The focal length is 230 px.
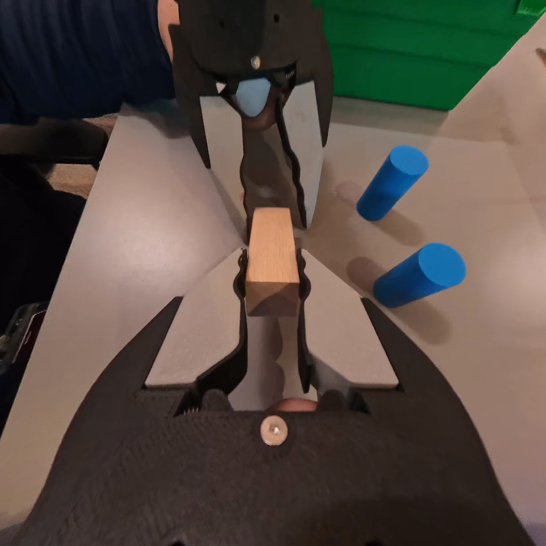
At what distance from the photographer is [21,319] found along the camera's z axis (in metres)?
0.24

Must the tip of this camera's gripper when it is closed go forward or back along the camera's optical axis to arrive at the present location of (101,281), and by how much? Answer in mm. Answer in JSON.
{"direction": "forward", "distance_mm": 30}

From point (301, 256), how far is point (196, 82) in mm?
123

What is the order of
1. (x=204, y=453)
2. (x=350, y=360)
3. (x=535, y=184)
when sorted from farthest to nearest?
1. (x=535, y=184)
2. (x=350, y=360)
3. (x=204, y=453)

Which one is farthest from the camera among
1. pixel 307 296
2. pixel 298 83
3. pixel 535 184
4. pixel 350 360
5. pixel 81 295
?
pixel 535 184

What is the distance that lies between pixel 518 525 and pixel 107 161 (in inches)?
12.49

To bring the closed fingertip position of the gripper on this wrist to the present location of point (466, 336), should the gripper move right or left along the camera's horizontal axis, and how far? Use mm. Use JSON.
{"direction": "right", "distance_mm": 159}

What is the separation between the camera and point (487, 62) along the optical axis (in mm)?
237

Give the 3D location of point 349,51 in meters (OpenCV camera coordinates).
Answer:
(0.080, -0.232, 0.240)

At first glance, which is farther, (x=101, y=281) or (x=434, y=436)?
(x=101, y=281)

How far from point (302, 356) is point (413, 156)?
0.591 feet

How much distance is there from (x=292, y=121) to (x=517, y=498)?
0.29 meters

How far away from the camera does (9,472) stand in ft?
0.45

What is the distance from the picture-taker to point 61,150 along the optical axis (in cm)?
31.3

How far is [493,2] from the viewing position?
19.6 centimetres

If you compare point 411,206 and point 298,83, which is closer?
point 298,83

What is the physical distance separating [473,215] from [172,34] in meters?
0.29

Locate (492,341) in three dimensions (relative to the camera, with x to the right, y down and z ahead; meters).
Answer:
(0.179, 0.056, 0.187)

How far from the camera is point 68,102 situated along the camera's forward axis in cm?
23.5

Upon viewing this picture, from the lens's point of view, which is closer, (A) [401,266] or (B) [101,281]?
(A) [401,266]

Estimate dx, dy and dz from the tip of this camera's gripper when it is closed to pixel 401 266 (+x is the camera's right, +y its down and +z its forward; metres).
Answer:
(0.091, 0.010, 0.008)

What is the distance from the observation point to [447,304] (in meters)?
0.20

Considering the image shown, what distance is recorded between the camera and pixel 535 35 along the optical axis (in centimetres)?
37.9

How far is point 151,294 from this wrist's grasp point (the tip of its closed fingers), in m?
0.10

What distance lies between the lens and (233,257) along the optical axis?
122 millimetres

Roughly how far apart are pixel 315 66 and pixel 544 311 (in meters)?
0.27

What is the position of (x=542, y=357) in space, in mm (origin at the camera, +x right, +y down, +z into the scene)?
(217, 68, 185)
